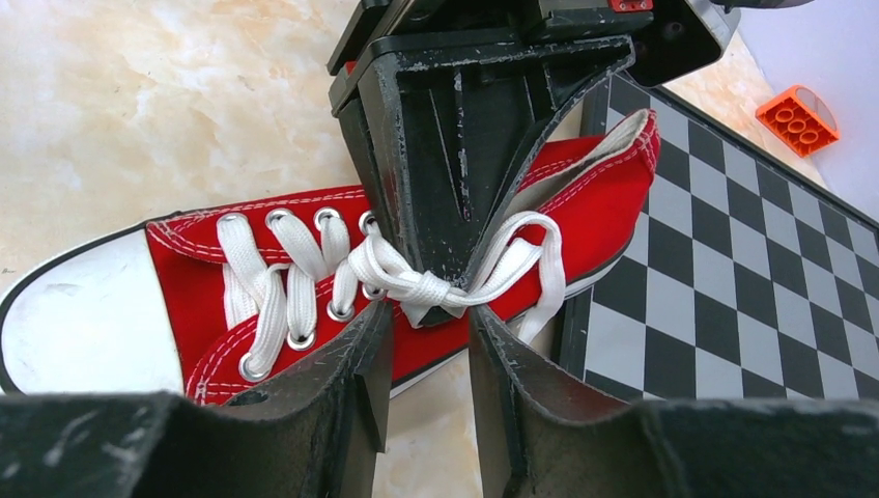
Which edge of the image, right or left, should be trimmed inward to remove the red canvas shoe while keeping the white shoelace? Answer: left
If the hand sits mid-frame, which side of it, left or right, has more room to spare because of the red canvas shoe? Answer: right
